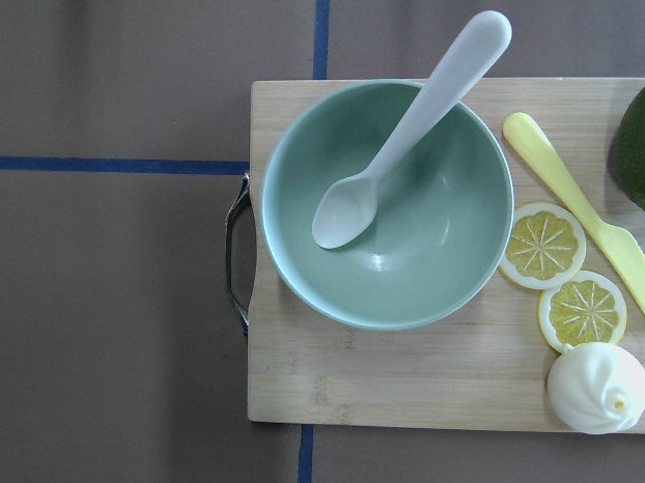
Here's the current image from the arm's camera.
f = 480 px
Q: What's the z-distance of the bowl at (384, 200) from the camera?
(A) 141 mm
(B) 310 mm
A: (B)
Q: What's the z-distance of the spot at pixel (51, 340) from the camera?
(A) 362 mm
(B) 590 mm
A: (A)
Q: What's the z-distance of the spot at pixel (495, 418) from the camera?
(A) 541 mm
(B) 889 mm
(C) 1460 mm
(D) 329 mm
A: (D)
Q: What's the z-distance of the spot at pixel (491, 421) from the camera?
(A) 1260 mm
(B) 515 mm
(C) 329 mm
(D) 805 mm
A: (C)
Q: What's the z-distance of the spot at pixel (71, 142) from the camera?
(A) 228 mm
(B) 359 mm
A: (B)
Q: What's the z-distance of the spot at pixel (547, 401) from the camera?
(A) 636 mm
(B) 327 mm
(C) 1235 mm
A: (B)
